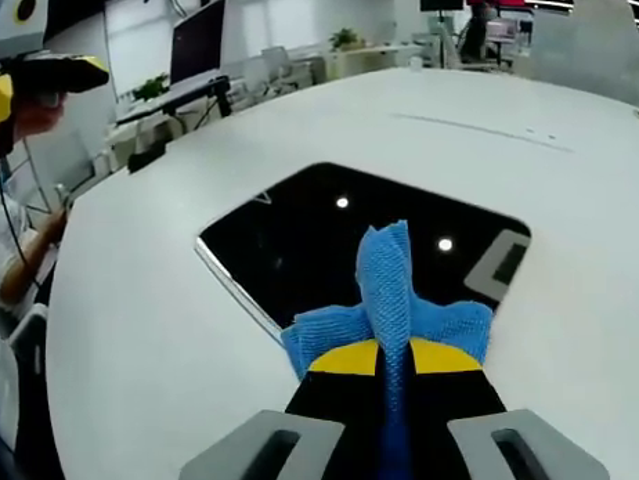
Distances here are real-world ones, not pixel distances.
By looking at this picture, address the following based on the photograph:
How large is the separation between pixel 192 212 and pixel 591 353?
0.35 metres

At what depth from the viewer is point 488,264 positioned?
0.496 feet

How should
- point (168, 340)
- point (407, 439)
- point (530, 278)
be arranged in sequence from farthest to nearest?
point (168, 340) → point (530, 278) → point (407, 439)

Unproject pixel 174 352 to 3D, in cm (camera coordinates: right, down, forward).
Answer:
(-9.4, 7.0, 15.8)

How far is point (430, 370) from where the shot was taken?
0.08 meters

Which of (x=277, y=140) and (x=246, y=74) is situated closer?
(x=277, y=140)

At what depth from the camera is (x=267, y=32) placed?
3.99 metres

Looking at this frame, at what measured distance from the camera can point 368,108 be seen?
493 millimetres

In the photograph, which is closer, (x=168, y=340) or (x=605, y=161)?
(x=168, y=340)

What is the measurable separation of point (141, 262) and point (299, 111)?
45.5cm

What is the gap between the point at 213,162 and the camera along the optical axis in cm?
41.6

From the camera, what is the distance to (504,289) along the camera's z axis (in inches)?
5.30

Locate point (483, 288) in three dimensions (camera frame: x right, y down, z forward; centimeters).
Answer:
(8.8, 2.9, 14.0)

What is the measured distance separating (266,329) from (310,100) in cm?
62.9

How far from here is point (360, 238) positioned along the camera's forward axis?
200mm

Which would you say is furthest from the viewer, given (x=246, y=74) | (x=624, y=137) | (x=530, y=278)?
(x=246, y=74)

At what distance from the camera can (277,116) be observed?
1.887 feet

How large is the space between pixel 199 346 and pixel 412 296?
0.13 m

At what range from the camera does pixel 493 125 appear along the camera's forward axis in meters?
0.34

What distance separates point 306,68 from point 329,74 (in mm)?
551

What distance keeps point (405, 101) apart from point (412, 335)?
0.51 metres

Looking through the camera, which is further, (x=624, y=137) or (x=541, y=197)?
(x=624, y=137)

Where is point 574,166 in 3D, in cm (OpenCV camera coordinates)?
(27.0, -7.5, 21.7)
